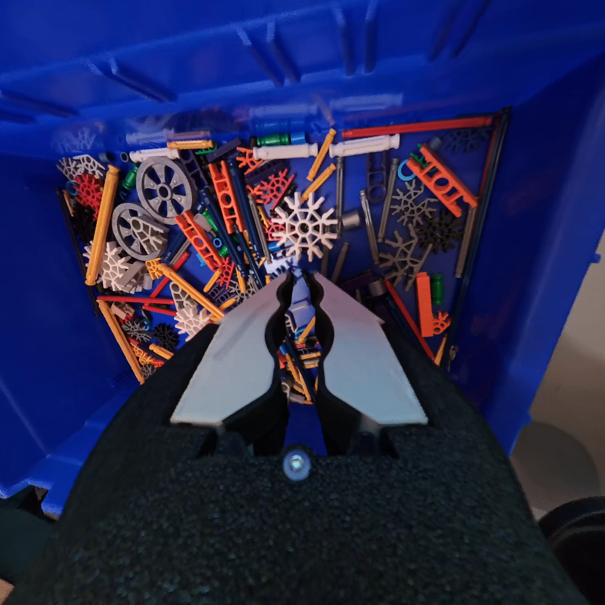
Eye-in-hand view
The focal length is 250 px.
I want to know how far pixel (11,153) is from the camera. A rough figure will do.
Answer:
15 centimeters
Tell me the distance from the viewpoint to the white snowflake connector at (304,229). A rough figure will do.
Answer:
15 centimeters
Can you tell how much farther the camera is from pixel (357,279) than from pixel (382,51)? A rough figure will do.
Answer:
8 centimeters
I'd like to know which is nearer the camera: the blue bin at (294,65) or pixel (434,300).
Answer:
The blue bin at (294,65)
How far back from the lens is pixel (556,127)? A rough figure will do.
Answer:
8 centimeters
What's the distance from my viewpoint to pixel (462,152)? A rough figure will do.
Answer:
12 centimeters
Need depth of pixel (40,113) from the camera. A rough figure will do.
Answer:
10 centimeters
